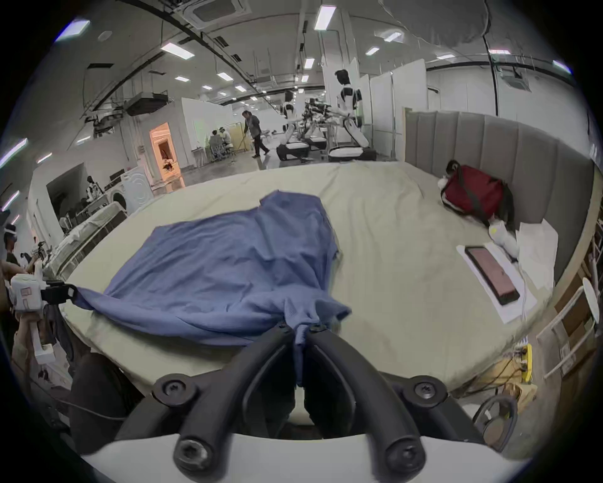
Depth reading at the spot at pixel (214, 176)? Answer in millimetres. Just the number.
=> 3721
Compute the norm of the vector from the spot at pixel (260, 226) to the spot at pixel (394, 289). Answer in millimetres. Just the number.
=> 337
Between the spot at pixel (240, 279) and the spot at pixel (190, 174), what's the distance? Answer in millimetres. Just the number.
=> 6153
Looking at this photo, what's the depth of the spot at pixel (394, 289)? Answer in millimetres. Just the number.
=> 259
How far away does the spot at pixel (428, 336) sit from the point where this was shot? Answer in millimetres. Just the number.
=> 183
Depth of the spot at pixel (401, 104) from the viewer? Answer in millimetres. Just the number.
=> 2071
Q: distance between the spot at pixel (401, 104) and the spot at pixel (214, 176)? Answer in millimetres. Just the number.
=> 4129
